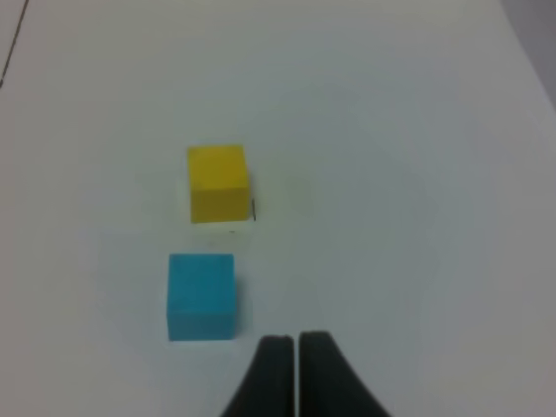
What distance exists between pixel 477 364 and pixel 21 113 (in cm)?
39.0

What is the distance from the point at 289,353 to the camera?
4.19 inches

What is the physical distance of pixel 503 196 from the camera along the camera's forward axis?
0.467 m

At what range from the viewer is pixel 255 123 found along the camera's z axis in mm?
500

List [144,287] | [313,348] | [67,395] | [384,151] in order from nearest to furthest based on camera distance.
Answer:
[313,348], [67,395], [144,287], [384,151]

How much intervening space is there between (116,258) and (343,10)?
0.367m

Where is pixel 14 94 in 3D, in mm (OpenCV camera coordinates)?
(-219, -95, 499)

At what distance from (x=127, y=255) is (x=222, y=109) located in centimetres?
16.5

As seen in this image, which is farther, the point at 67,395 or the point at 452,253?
the point at 452,253

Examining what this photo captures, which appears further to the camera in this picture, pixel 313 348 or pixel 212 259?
pixel 212 259

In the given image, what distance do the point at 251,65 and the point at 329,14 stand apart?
0.392ft

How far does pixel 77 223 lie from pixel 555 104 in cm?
42.3

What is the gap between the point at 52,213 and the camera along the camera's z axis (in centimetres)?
42.2

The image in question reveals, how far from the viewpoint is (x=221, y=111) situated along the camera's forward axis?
50.5cm

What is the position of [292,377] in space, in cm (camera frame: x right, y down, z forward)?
(0.2, 2.8, 9.8)

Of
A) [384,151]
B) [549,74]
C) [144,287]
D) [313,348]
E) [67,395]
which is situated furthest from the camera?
[549,74]

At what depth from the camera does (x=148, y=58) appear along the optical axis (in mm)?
543

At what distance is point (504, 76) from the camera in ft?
1.858

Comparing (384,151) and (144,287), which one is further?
(384,151)

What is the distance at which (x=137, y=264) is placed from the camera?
400 millimetres

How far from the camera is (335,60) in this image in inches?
22.19

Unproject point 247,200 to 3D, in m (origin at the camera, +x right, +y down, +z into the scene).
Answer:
(-0.021, -0.006, 0.414)

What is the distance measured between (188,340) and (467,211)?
230 mm
